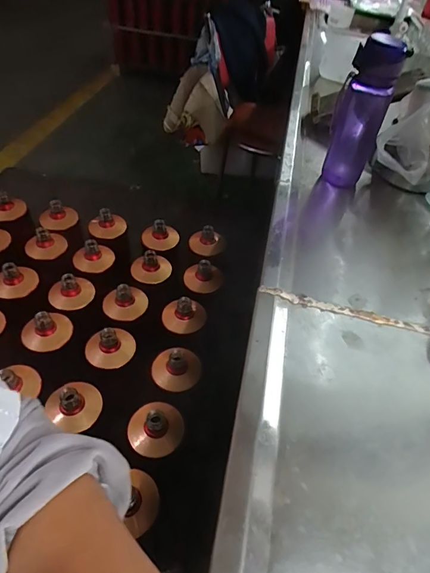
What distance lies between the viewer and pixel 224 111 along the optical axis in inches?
55.22

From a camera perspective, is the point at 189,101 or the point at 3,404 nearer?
the point at 3,404

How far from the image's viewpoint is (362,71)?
590 mm

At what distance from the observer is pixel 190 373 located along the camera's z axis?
23.96 inches

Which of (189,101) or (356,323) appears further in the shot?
(189,101)

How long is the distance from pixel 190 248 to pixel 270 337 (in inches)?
16.95

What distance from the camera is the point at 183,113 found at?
52.62 inches

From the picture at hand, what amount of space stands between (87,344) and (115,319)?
0.257 feet

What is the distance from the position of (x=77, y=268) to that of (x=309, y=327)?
48.4 centimetres

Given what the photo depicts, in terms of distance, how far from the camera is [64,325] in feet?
2.172

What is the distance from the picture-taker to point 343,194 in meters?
0.707

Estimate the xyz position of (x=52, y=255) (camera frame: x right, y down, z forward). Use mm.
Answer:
(-326, -62, 775)

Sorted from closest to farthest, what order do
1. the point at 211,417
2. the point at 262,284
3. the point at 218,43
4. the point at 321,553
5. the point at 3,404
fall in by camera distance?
the point at 3,404
the point at 321,553
the point at 262,284
the point at 211,417
the point at 218,43

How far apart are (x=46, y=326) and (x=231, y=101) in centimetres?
124.1

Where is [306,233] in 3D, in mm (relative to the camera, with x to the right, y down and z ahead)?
(147, -85, 620)

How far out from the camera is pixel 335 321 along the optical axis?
489 mm

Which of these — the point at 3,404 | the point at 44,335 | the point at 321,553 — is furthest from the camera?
the point at 44,335

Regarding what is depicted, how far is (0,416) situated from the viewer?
271 millimetres

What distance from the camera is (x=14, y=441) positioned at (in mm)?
269

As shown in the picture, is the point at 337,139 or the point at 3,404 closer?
the point at 3,404

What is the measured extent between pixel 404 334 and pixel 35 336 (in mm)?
554

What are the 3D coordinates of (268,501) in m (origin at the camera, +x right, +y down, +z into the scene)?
(0.046, 0.185, 0.332)

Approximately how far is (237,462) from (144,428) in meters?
0.225
